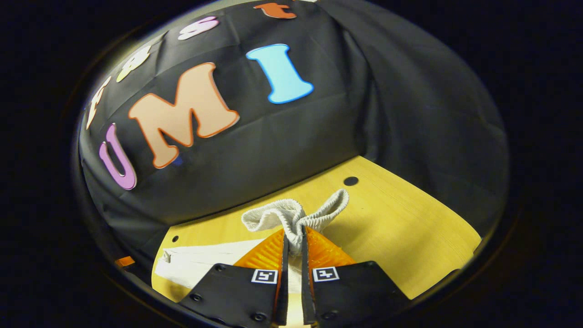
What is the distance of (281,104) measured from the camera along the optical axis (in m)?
0.442

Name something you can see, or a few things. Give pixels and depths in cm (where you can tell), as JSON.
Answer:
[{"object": "ribbed elastic waistband", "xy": [296, 214]}, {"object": "legs", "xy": [200, 264], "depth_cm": 29.1}]

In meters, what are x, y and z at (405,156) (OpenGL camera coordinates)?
(0.619, 0.075, -0.621)

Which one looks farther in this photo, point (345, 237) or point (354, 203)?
point (354, 203)

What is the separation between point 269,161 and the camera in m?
0.503

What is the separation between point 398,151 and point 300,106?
1.948ft

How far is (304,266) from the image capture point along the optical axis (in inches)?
2.82

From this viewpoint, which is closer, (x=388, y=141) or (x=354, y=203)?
(x=354, y=203)

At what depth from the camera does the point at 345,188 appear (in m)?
0.469

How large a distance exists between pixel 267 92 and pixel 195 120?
0.258m

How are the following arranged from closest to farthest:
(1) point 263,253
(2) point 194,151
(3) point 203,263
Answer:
1. (1) point 263,253
2. (3) point 203,263
3. (2) point 194,151

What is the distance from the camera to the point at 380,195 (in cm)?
37.7

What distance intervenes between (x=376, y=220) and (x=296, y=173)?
0.342 m

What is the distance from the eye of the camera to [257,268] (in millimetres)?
68

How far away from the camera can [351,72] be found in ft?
1.475

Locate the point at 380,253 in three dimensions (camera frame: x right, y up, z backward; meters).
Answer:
(0.193, -0.211, -0.220)

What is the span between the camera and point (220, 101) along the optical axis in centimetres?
38.1

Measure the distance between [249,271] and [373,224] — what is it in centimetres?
34.7
